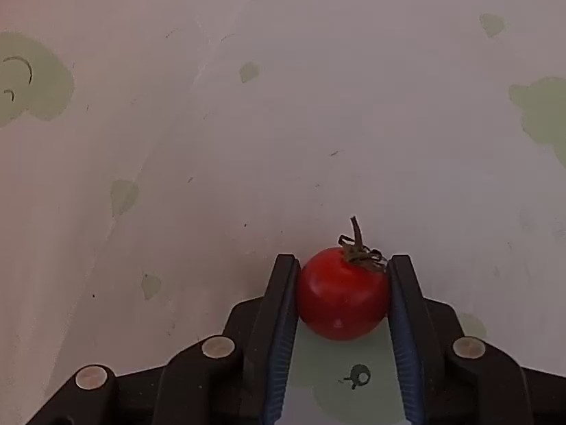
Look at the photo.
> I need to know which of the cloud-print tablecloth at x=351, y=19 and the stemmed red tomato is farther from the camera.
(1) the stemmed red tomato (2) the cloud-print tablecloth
(2) the cloud-print tablecloth
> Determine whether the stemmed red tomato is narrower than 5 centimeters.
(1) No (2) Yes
(2) Yes
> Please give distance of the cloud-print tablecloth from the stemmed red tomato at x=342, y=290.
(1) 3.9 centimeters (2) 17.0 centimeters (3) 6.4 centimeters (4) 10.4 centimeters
(4) 10.4 centimeters
